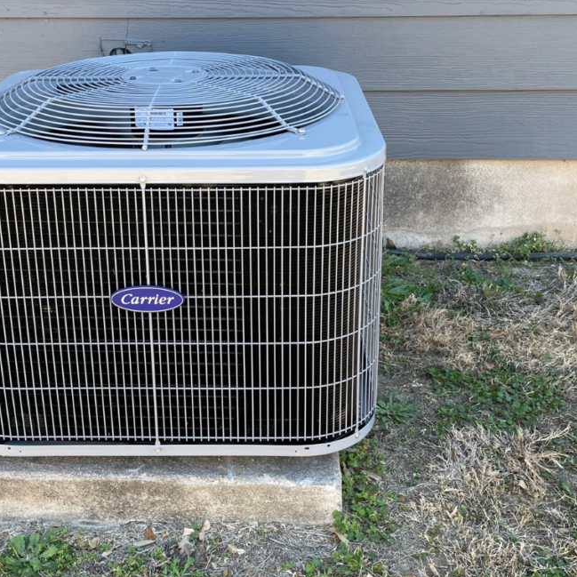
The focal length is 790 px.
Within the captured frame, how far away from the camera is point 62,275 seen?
1.94m

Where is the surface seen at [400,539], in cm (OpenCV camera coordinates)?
(31, 70, 223)

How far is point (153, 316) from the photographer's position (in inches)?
78.7

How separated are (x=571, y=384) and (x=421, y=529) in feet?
3.22

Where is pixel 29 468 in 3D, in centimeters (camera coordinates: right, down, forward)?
(-74, 52, 222)

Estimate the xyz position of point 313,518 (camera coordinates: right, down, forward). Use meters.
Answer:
(0.07, 0.65, 2.26)

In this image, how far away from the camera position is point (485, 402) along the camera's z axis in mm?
2809

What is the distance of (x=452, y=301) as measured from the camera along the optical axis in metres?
3.41

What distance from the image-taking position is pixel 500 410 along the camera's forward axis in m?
2.77

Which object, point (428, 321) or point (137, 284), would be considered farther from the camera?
point (428, 321)

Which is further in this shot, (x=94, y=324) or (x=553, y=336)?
(x=553, y=336)

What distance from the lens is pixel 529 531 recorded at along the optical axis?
227 centimetres

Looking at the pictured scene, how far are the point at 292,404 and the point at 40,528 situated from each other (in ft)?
2.67

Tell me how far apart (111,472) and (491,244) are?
2337 mm

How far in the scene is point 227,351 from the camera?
2.05 meters

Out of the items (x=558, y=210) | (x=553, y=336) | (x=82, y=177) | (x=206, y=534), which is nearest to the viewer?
(x=82, y=177)

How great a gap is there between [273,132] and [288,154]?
0.46 feet

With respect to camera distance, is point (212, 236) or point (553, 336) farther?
point (553, 336)

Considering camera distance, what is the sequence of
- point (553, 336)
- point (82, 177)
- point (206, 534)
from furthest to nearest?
point (553, 336)
point (206, 534)
point (82, 177)

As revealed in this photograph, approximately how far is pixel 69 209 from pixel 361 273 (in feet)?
2.48

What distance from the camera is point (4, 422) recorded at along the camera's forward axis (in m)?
2.14

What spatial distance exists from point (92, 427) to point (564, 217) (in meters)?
2.60

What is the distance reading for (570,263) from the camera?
374cm
